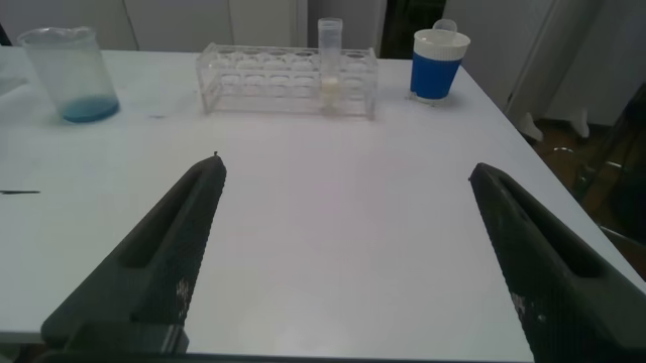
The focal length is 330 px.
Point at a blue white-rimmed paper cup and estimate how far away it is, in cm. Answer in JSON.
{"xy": [440, 43], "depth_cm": 45.5}
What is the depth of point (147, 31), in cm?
129.1
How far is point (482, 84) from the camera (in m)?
1.522
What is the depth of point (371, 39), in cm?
114.6
